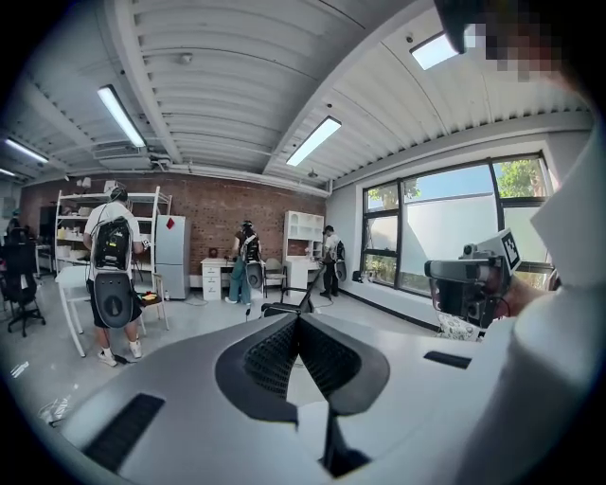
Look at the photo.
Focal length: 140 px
### So how far away from us is the brick wall at pixel (219, 204) in this picture in centimetres?
280 cm

